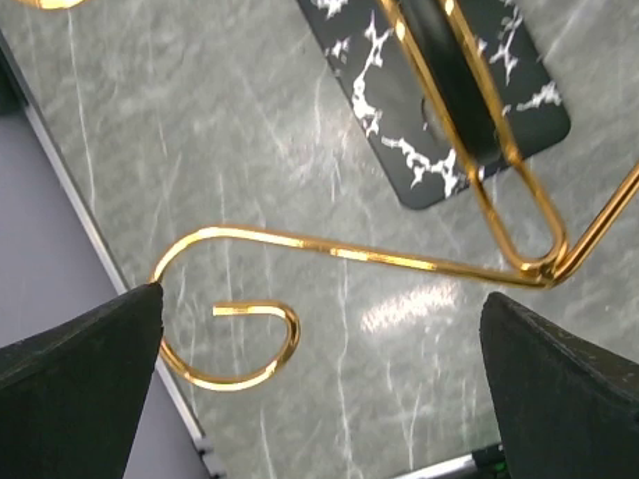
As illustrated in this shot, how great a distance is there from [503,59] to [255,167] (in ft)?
0.710

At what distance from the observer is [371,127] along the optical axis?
16.66 inches

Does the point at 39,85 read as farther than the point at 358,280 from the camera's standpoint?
Yes

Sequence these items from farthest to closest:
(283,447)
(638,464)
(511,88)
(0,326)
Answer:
(283,447) → (0,326) → (511,88) → (638,464)

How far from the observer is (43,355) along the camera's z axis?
9.6 cm

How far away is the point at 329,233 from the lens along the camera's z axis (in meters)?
0.466

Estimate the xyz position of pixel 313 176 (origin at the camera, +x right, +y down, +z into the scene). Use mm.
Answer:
(-4, -53, 460)

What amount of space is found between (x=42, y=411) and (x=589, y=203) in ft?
1.367

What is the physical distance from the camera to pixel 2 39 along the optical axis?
50.3cm

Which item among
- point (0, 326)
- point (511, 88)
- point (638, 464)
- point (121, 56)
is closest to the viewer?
point (638, 464)

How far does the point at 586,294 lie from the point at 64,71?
1.600 feet

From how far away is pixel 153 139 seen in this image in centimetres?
48.6

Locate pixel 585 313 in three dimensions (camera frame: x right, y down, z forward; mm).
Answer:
(216, 60, 431)

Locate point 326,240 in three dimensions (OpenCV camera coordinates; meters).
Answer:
(0.006, 0.001, 0.468)

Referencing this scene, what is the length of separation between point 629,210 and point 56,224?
1.648 feet

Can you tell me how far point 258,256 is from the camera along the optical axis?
1.589 feet

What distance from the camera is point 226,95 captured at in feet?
1.520

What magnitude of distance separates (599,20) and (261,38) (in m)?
0.261

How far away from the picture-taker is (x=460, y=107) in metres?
0.170

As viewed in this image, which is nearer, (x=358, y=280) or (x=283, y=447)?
(x=358, y=280)

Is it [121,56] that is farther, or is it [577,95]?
[121,56]

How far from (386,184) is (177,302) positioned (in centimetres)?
22.2

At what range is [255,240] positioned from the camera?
482 millimetres
